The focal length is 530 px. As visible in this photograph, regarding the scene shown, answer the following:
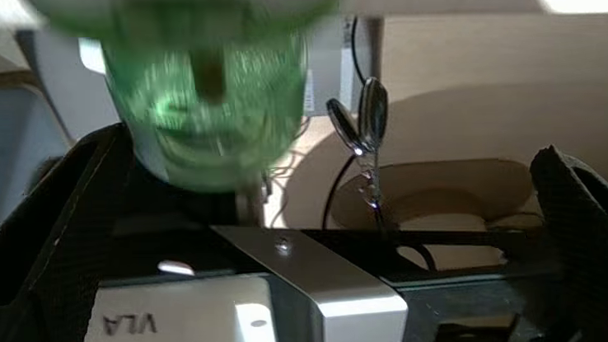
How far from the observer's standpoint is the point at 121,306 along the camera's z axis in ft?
1.005

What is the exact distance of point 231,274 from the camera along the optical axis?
1.029 ft

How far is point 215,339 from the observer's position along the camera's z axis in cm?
29.1

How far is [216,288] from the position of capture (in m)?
0.308
